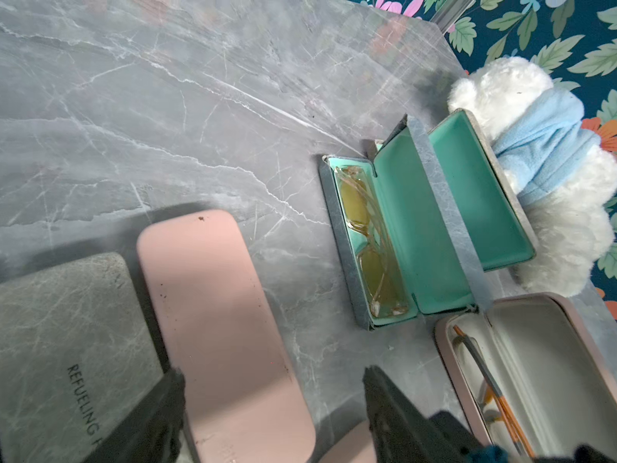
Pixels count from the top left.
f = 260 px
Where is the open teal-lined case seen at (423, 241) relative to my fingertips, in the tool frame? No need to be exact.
The fingertips will meet the open teal-lined case seen at (423, 241) after a gripper-frame move of 13 cm right, 3 cm down and 15 cm forward.
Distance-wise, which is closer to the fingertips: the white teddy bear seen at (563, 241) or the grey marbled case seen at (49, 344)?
If you compare the white teddy bear seen at (563, 241) and the grey marbled case seen at (49, 344), the one nearest the gripper jaws is the grey marbled case.
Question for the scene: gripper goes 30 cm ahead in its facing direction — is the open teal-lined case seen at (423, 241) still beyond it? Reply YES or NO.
NO
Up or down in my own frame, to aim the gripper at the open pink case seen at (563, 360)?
For pointing at the open pink case seen at (563, 360), the required vertical shift in the end effector's frame is down.
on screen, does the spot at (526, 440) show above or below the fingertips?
In the photo, the spot at (526, 440) is below the fingertips.
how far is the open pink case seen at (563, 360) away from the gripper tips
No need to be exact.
The gap between the jaw tips and the open pink case seen at (563, 360) is about 29 cm.
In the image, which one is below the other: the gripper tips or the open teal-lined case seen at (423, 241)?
The gripper tips appear below the open teal-lined case seen at (423, 241) in the image.
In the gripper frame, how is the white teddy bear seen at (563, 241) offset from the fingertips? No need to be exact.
Using the gripper's own axes, the move from the fingertips to the white teddy bear seen at (563, 241) is 35 cm right, 7 cm down and 22 cm forward.
